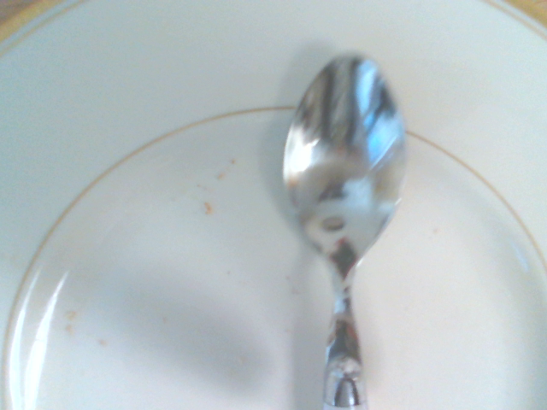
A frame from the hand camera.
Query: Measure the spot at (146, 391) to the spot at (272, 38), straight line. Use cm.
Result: approx. 11.0 cm
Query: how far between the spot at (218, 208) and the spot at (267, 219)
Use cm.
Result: approx. 1.6 cm
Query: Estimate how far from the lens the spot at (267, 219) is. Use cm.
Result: approx. 16.1 cm
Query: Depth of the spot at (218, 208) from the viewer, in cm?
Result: approx. 16.0 cm
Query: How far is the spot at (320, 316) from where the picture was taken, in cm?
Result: approx. 16.2 cm
